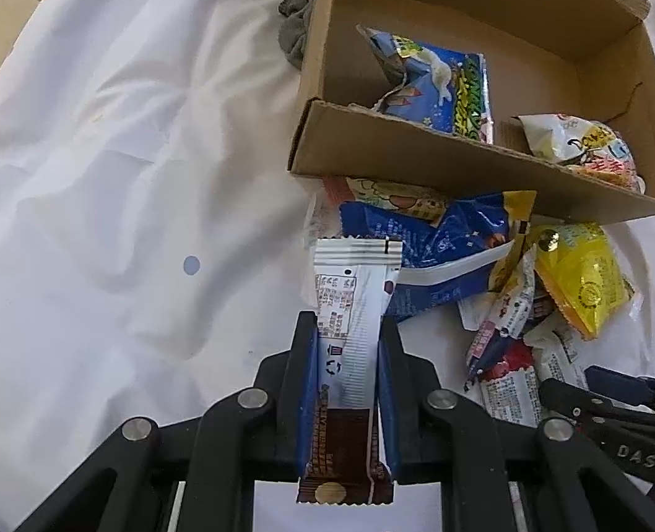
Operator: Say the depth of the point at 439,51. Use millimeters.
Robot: 200 millimeters
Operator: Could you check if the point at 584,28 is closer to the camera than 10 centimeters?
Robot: no
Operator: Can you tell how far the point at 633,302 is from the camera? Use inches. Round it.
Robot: 9 inches
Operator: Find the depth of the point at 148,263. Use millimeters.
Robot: 197 millimeters
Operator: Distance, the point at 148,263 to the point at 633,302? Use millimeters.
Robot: 345 millimeters
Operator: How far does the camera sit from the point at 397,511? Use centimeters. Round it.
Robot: 18 centimeters
